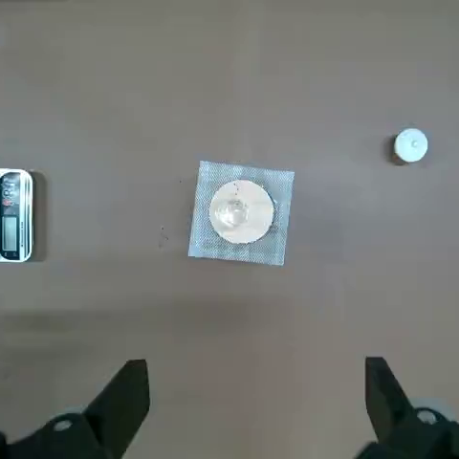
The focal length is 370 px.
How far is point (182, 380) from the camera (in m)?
0.62
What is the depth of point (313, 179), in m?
0.61
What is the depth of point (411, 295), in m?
0.62
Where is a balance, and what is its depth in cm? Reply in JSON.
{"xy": [2, 190], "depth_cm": 57.7}
